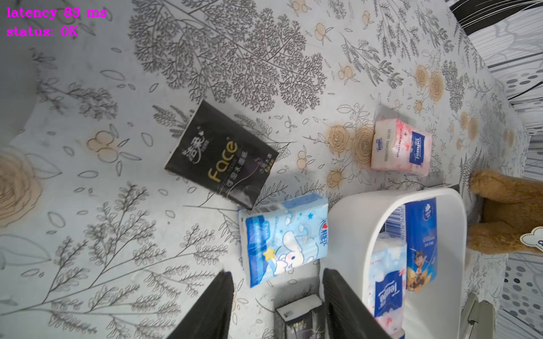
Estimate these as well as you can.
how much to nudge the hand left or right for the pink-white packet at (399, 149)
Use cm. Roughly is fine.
13 right
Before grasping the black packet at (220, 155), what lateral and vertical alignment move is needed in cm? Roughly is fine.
3 left, then 4 up
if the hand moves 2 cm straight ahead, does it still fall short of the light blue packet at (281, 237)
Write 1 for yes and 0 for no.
1
